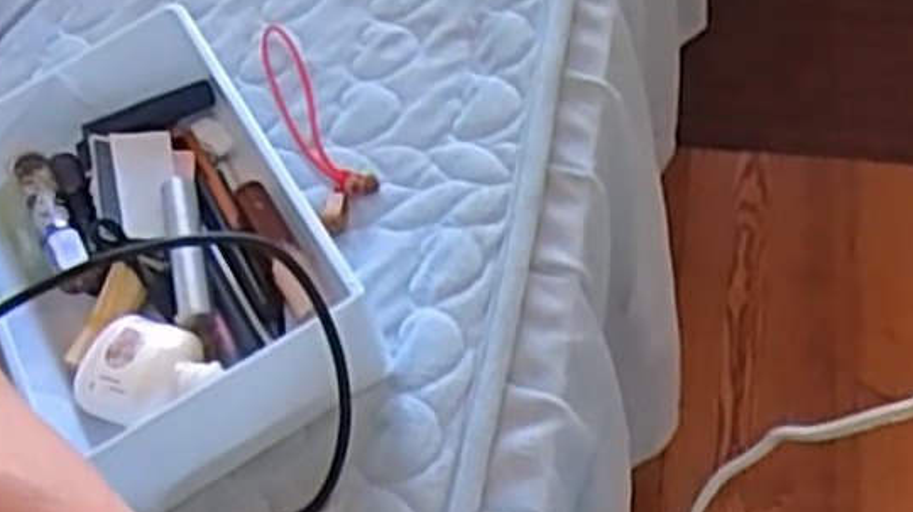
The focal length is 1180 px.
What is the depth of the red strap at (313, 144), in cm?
62.1
